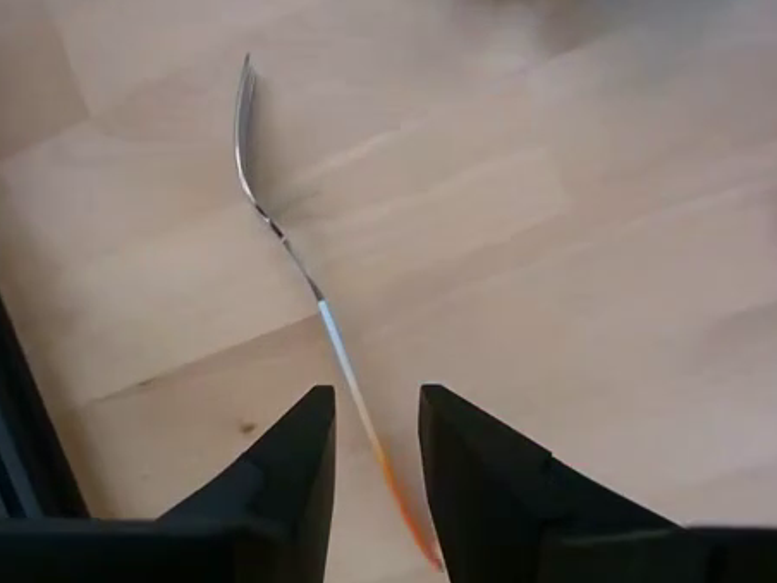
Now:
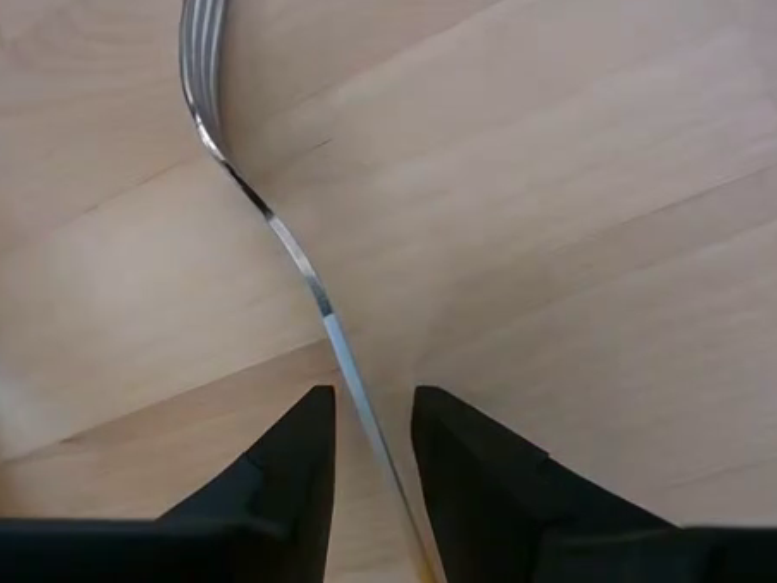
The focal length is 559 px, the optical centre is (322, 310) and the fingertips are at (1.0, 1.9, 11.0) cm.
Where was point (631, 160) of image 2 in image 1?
[490, 212]
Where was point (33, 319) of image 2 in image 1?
[115, 300]
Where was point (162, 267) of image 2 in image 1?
[208, 268]
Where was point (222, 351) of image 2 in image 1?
[249, 323]
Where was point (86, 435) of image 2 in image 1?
[154, 380]
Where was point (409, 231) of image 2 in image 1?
[369, 249]
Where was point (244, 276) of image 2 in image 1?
[263, 276]
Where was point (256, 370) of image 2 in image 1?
[270, 335]
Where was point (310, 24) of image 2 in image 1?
[308, 120]
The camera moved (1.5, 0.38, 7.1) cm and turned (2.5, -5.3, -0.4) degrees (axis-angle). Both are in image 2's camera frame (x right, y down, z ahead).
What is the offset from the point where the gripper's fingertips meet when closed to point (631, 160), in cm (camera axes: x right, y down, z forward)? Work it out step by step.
Same point in image 1: (490, 212)
Lens distortion: small
Corrected for the turn = (490, 212) rotated by (-2.5, 5.3, 0.4) degrees = (547, 236)
Shift in x = 547 - 631 = -84 px
Pixels from centre = 547 - 322 = 225 px
Depth = (focal length × move right - pixels from centre × move ahead) / shift = (559 × 1.5 - 225 × 7.1) / (-84) = (838.5 - 1597.5) / (-84) = -759 / (-84) = 9.0 cm
Right of the camera = (x - centre x) × depth / focal length = (631 - 322) × 9.0 / 559 = 5.0 cm
Down from the camera = (y - centre y) × depth / focal length = (160 - 310) × 9.0 / 559 = -2.4 cm
From the fingertips = (right, down, depth) - fingertips = (5.0, -2.4, 9.0) - (1.0, 1.9, 11.0) = (4.0, -4.3, -2.0) cm
Would the fingertips close on that exact spot? no
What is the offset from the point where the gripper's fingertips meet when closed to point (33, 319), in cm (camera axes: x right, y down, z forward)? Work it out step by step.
Same point in image 1: (115, 300)
Lens distortion: small
Corrected for the turn = (115, 300) rotated by (-2.5, 5.3, 0.4) degrees = (172, 323)
Shift in x = 172 - 33 = 139 px
Pixels from centre = 172 - 322 = -150 px
Depth = (focal length × move right - pixels from centre × move ahead) / shift = (559 × 1.5 - (-150) × 7.1) / 139 = (838.5 - (-1065)) / 139 = 1903.5 / 139 = 13.7 cm
Right of the camera = (x - centre x) × depth / focal length = (33 - 322) × 13.7 / 559 = -7.1 cm
Down from the camera = (y - centre y) × depth / focal length = (319 - 310) × 13.7 / 559 = 0.2 cm
From the fingertips = (right, down, depth) - fingertips = (-7.1, 0.2, 13.7) - (1.0, 1.9, 11.0) = (-8.1, -1.7, 2.7) cm
Would the fingertips close on that exact spot? no
